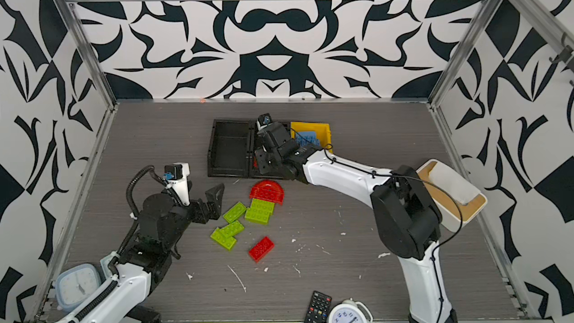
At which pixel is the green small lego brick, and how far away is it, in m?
(236, 211), 0.961 m
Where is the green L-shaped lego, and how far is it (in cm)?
(226, 235), 89.2 cm
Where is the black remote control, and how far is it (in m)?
(317, 310), 0.792 m
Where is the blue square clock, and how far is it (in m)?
(73, 284), 0.809 m
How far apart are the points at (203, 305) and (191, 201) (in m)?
0.271
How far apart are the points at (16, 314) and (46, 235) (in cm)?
19.2
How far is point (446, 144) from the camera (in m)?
1.178
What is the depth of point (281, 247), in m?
0.901
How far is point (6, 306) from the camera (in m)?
0.761
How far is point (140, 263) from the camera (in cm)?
61.4
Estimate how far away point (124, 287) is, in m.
0.547
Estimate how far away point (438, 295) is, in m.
0.620
